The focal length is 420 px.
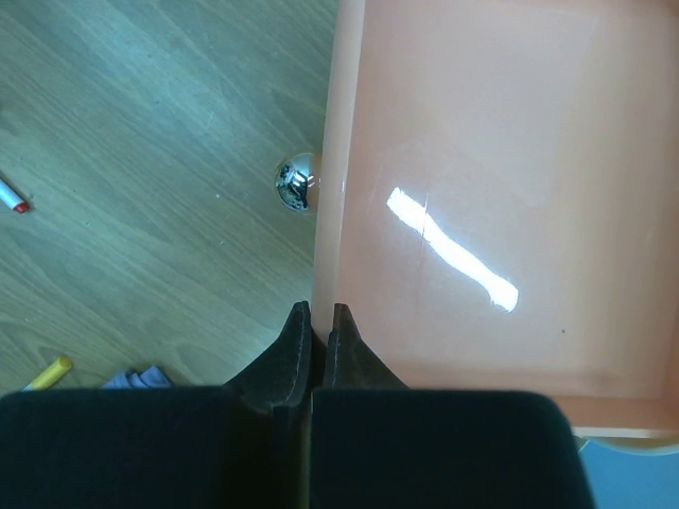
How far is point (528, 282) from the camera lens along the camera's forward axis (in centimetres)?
19.5

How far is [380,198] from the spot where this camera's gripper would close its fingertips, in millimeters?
60

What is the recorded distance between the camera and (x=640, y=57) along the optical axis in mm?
189

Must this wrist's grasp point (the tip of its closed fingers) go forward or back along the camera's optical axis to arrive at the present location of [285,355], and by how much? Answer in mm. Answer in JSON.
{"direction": "back", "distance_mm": 54}

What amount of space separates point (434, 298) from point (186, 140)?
0.242m

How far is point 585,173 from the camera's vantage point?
192 mm

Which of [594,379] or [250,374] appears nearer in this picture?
[250,374]

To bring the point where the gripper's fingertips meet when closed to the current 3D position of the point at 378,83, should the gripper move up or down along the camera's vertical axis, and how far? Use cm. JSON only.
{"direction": "up", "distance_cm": 9.3}

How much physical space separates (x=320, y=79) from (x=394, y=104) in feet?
0.588

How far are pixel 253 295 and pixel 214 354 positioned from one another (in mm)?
61

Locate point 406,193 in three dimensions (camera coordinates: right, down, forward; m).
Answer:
(0.028, -0.028, 0.182)

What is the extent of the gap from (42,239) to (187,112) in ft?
0.496

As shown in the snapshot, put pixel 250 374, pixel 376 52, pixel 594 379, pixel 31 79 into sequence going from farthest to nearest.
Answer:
1. pixel 31 79
2. pixel 594 379
3. pixel 376 52
4. pixel 250 374

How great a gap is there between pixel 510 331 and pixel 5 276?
0.369m

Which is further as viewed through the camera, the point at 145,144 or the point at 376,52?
the point at 145,144

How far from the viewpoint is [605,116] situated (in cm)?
19.0

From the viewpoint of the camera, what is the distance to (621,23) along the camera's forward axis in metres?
0.186

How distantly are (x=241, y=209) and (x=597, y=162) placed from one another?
0.250m

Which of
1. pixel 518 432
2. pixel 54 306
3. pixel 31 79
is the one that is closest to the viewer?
pixel 518 432

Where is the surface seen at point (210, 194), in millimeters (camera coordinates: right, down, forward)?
(-106, -50, 335)

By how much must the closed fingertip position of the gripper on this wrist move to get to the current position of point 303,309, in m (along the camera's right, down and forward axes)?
(-0.006, -0.003, -0.015)

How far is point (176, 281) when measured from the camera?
1.122ft

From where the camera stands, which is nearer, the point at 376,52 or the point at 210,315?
the point at 376,52

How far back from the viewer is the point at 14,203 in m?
0.310

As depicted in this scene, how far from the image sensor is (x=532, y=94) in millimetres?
183

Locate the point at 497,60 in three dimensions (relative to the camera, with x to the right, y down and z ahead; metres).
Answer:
(0.067, -0.085, 0.180)

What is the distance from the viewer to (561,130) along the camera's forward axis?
0.615ft
